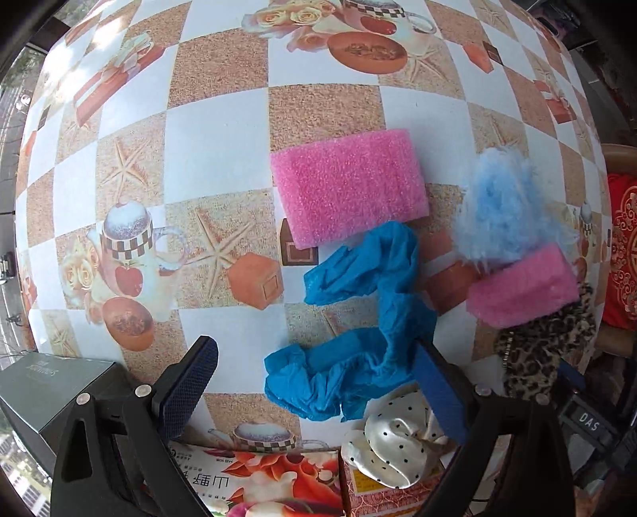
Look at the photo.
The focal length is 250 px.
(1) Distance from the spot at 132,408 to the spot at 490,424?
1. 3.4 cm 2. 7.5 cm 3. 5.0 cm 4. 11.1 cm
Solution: 4.
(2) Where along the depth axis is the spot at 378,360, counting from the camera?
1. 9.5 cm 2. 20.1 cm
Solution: 1.
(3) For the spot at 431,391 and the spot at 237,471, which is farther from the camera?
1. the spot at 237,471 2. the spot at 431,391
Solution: 1.
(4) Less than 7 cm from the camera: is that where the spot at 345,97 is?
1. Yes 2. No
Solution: 2.
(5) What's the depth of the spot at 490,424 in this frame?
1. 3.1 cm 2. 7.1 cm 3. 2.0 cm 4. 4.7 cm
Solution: 4.
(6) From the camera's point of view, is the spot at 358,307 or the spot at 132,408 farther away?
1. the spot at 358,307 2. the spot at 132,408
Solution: 1.
